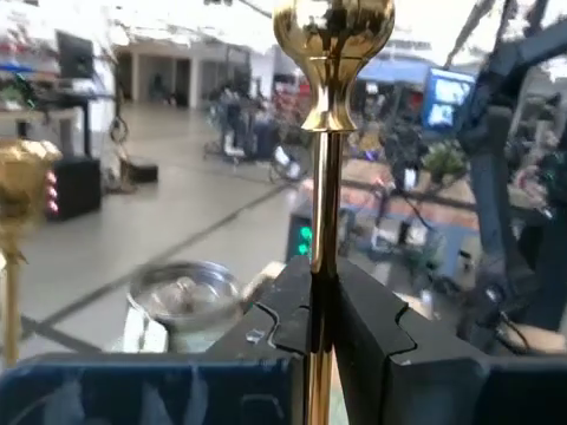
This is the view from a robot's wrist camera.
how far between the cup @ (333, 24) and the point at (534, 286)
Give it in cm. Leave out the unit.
61
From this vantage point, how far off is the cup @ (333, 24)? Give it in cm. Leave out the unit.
8
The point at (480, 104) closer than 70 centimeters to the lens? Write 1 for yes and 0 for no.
1
